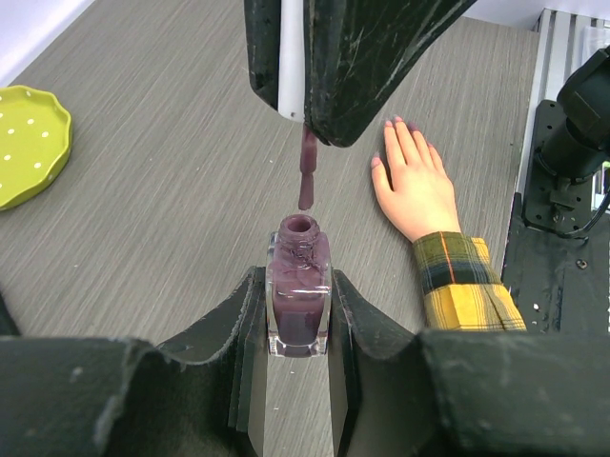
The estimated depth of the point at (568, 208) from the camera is 41.8 cm.
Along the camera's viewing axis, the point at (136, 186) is 45.0 cm out.
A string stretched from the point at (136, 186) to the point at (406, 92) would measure 37.5 cm.
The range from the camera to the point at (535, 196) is 42.8 cm.
